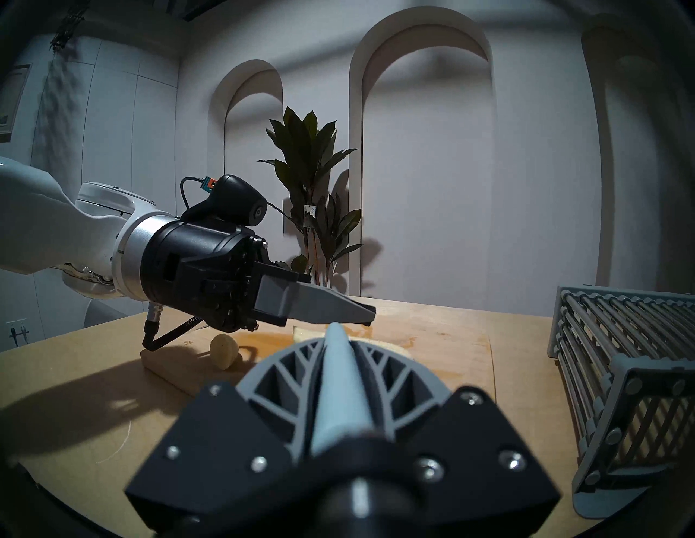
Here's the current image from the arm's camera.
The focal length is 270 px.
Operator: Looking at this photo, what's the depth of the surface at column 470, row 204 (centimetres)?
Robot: It's roughly 145 cm from the lens.
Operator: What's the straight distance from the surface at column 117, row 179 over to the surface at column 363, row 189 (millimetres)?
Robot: Somewhere around 1913 mm.
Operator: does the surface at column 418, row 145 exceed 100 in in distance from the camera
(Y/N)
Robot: N
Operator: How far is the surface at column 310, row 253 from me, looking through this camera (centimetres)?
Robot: Roughly 165 cm.
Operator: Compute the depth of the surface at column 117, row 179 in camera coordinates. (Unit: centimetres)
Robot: Depth: 180 cm.
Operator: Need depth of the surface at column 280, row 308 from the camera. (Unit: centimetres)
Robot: Somewhere near 18 cm.
